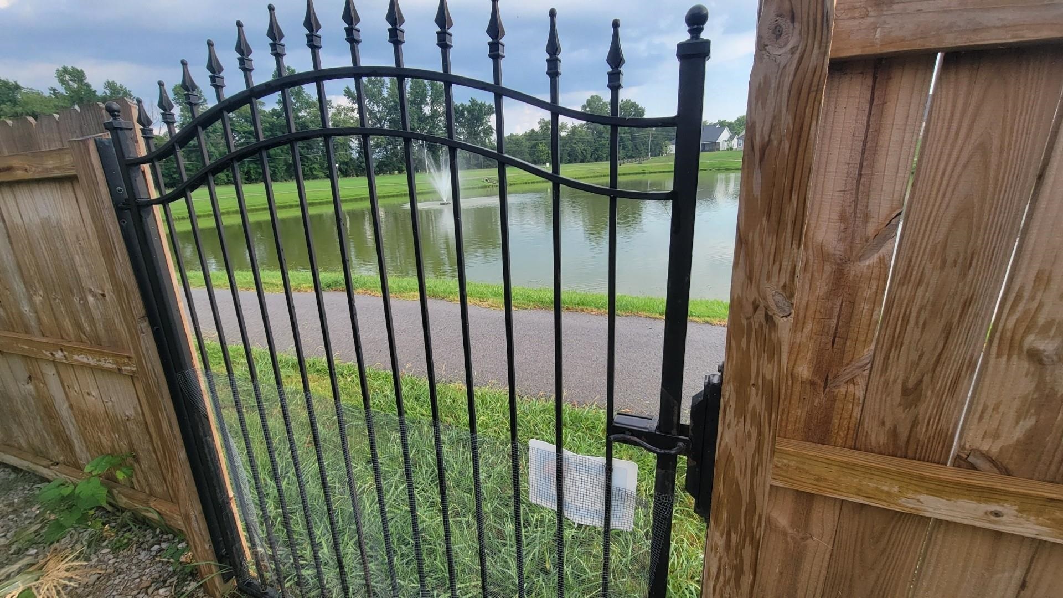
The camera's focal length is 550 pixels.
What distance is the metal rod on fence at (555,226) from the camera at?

1.088 m or so.

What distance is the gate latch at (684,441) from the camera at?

1.144 m or so.

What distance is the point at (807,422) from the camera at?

1.080 m or so.

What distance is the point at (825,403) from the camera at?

1.059 m or so.

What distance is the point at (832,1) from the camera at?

0.843 m or so.

